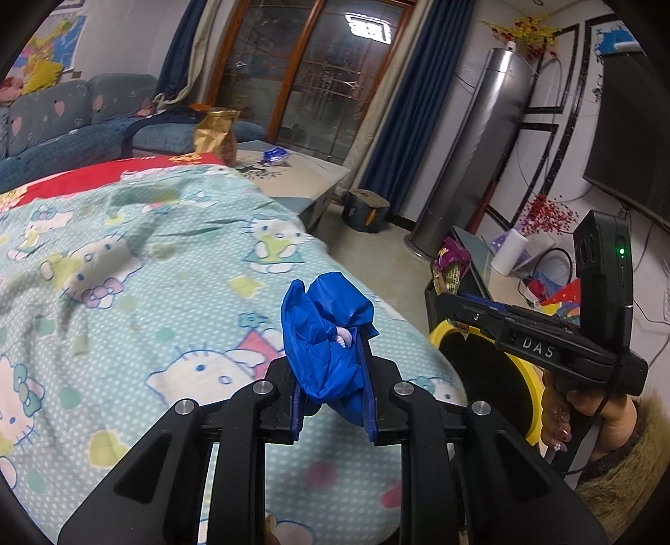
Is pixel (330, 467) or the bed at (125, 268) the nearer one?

Pixel (330, 467)

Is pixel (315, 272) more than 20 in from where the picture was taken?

No

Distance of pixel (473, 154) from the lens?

1389 mm

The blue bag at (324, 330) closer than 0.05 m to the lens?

No

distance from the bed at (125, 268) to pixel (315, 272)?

209 mm

